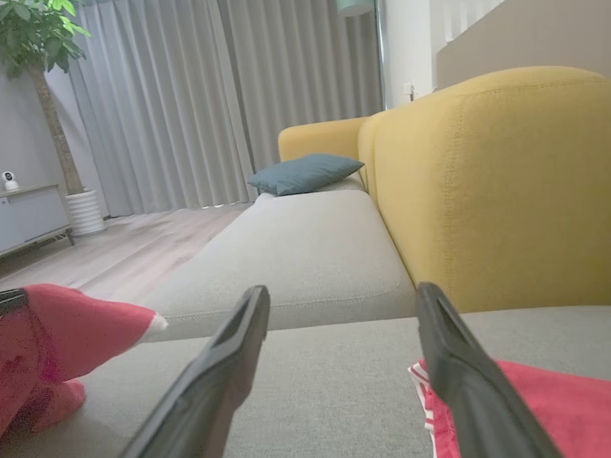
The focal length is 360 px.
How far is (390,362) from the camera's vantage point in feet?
1.21

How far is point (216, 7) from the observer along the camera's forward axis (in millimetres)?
3565

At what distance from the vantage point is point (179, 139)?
3893mm

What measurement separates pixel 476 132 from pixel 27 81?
3.90m

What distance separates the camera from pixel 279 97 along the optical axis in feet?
12.22

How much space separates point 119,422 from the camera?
1.128ft

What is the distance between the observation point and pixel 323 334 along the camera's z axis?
464 mm

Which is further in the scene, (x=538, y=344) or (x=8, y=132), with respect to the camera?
(x=8, y=132)

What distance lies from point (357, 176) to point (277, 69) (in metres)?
2.02

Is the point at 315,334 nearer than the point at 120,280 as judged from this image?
Yes

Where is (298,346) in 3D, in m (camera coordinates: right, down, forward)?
(-0.009, 0.144, 0.434)

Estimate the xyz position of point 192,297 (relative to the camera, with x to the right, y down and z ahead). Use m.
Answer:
(-0.218, 0.133, 0.714)

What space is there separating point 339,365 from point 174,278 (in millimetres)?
555

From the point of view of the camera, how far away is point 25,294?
0.888 feet

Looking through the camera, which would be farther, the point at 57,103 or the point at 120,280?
the point at 57,103

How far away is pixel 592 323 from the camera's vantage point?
401mm

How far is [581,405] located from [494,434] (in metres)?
0.24

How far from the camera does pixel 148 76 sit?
3.77 meters

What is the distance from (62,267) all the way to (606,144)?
9.184ft

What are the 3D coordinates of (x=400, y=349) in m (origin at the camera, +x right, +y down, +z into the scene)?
(0.106, 0.135, 0.391)

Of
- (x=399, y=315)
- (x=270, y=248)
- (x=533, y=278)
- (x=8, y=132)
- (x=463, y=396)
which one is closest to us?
(x=463, y=396)

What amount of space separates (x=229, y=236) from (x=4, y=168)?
2.81 m

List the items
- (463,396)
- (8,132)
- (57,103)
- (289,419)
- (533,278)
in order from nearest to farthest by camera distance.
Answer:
(463,396) → (289,419) → (533,278) → (8,132) → (57,103)
